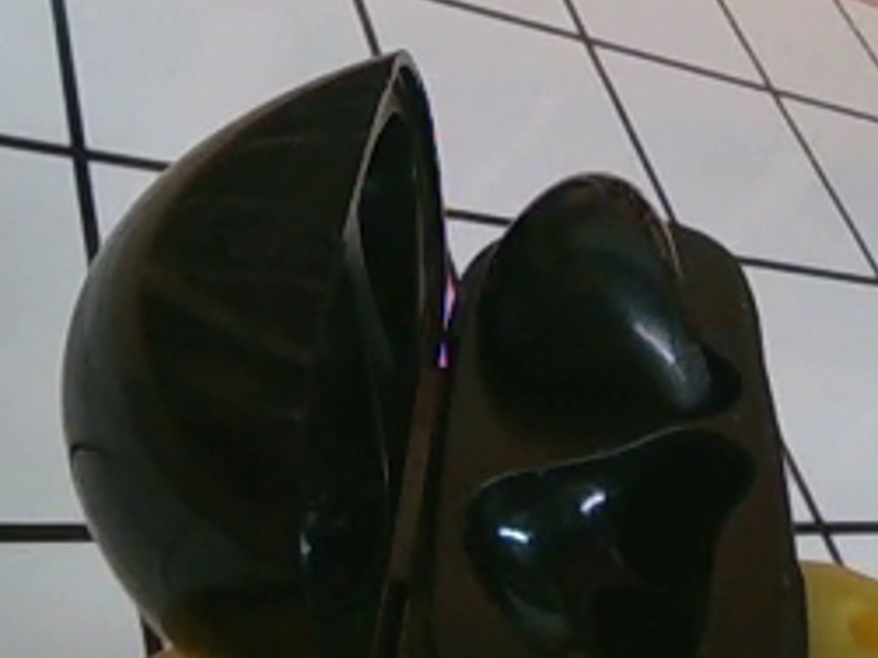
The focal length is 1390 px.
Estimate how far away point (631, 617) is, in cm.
7.1
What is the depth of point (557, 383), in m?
0.08
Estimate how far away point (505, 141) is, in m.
0.43
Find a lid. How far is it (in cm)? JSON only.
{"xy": [250, 369], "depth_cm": 6.5}
